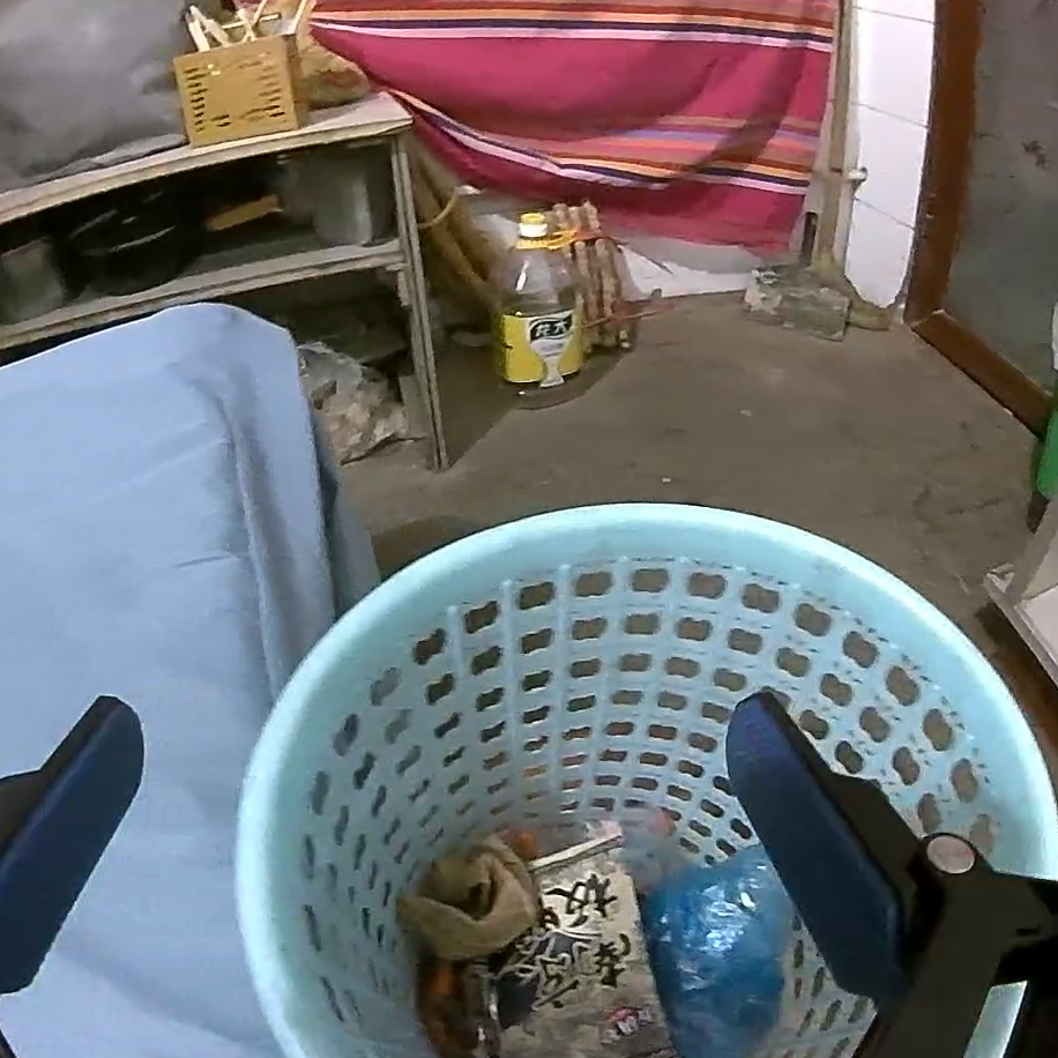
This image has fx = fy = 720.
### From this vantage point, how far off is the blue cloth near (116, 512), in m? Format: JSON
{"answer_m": 0.329}

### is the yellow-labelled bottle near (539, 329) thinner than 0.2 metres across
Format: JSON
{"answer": true}

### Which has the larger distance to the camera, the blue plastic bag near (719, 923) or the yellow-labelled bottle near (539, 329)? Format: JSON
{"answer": "yellow-labelled bottle"}

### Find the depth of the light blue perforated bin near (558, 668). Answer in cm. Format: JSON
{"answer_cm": 29.6}

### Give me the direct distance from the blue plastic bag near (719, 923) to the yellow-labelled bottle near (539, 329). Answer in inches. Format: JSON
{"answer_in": 40.9}

